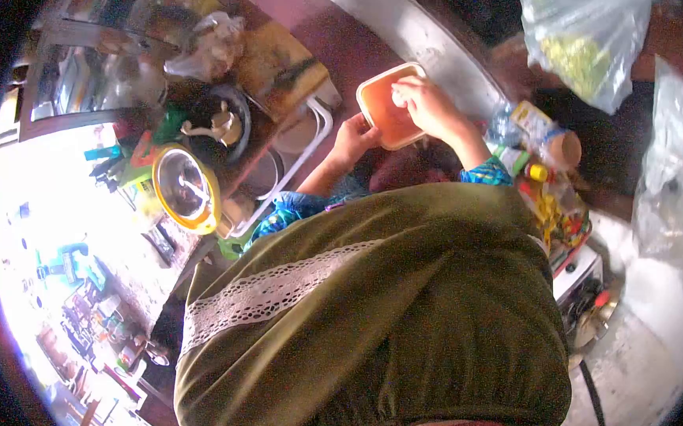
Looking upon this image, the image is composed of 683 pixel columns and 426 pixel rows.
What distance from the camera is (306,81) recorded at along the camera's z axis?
0.504 m

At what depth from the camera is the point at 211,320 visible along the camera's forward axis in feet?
0.596

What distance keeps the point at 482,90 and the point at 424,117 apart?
0.639 meters

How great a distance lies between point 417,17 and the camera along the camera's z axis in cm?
61.2

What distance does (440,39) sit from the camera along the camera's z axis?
2.088 ft

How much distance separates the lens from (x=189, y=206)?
58.7 cm

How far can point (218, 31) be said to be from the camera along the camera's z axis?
1.322 ft

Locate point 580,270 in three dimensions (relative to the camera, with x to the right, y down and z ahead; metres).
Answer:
(0.935, 0.257, 0.591)

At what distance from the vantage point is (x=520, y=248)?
0.248 meters

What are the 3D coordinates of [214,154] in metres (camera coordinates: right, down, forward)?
(-0.323, -0.140, 0.541)

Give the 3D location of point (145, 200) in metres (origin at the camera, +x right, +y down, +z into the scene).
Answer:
(-0.633, -0.025, 0.594)

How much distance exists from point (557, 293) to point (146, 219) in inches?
60.81

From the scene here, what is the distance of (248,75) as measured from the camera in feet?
1.578

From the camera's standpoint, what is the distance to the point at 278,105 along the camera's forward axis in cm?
51.9
